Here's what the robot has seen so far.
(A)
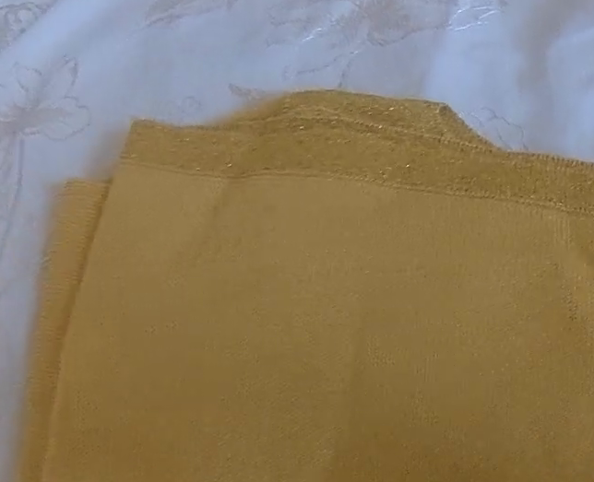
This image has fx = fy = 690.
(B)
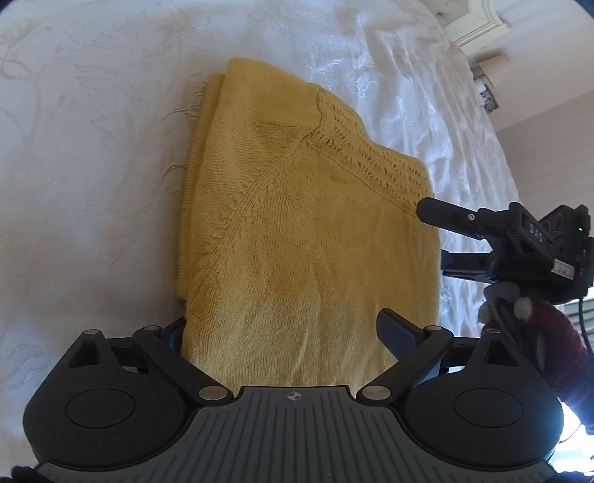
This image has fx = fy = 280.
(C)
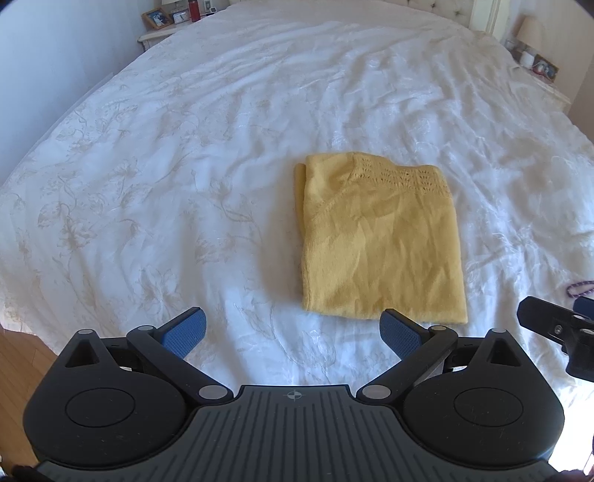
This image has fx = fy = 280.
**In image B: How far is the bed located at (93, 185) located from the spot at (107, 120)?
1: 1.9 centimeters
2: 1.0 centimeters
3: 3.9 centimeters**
3: 3.9 centimeters

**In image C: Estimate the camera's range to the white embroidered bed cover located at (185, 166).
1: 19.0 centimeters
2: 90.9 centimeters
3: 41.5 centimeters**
3: 41.5 centimeters

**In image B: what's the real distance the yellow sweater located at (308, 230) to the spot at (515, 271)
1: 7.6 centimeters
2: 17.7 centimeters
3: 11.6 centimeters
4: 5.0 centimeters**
2: 17.7 centimeters

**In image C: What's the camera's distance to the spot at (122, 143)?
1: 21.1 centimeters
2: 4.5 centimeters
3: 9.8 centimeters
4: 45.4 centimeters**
4: 45.4 centimeters

